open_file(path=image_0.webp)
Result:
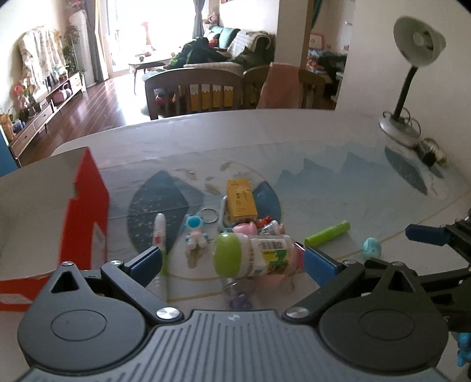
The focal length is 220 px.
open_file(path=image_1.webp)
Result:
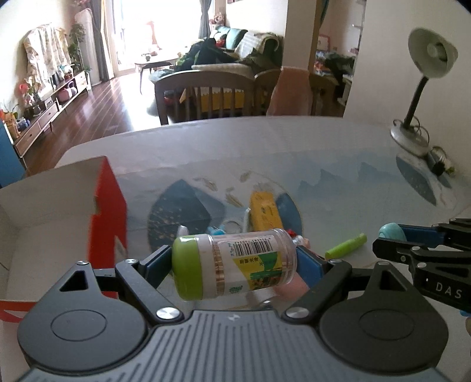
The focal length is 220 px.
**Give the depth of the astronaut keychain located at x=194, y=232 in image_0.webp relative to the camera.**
Approx. 12 inches.

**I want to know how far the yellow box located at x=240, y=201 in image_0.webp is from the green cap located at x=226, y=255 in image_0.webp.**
Approx. 4 inches.

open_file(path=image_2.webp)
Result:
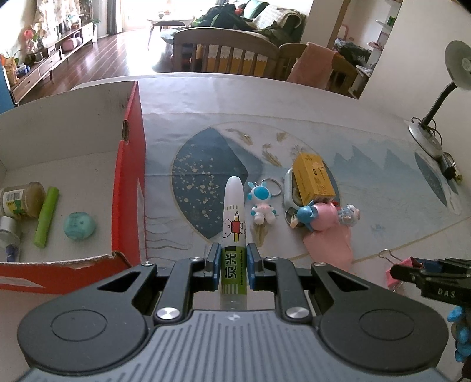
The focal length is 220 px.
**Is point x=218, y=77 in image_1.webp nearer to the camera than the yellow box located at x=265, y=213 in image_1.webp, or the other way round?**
The yellow box located at x=265, y=213 in image_1.webp.

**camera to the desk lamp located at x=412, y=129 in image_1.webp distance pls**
Approx. 24 inches.

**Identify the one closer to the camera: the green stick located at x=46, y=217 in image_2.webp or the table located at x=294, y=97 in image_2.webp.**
The green stick.

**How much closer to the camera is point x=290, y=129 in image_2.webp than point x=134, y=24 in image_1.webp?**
108 inches.

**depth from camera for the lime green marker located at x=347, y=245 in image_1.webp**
Approx. 12 inches.

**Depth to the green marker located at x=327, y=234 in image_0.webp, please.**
Approx. 12 inches.

